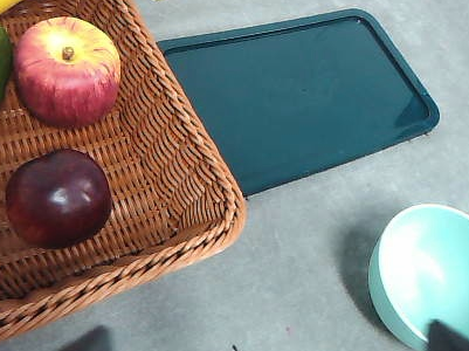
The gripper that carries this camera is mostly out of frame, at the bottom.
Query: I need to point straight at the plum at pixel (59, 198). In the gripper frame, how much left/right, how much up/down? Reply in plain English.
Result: Aligning the claw with the plum at pixel (59, 198) in the end effector's frame takes 0.124 meters left and 0.031 meters down.
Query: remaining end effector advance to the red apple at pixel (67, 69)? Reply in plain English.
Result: The along-axis distance from the fingertips to the red apple at pixel (67, 69) works out to 0.250 meters.
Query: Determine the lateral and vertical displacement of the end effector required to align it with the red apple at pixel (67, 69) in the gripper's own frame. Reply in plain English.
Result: To center the red apple at pixel (67, 69) on the tool axis, the gripper moves 0.133 meters left and 0.035 meters up.
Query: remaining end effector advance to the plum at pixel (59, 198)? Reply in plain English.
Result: The along-axis distance from the fingertips to the plum at pixel (59, 198) works out to 0.186 meters.
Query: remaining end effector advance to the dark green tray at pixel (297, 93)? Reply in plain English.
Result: The along-axis distance from the fingertips to the dark green tray at pixel (297, 93) works out to 0.403 meters.
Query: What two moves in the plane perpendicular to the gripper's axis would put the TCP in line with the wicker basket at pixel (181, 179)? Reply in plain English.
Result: The in-plane displacement from the gripper axis to the wicker basket at pixel (181, 179) amounts to 0.065 meters left and 0.042 meters down.
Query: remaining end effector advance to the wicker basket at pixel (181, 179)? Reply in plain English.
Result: The along-axis distance from the fingertips to the wicker basket at pixel (181, 179) works out to 0.260 meters.
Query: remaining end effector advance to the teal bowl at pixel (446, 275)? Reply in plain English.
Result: The along-axis distance from the fingertips to the teal bowl at pixel (446, 275) works out to 0.304 meters.
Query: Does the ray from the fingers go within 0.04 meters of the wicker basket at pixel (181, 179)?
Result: No
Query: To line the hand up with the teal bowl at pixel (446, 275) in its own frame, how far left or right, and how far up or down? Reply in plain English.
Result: To line the gripper up with the teal bowl at pixel (446, 275) in its own frame, it should move 0.150 meters right and 0.142 meters down.
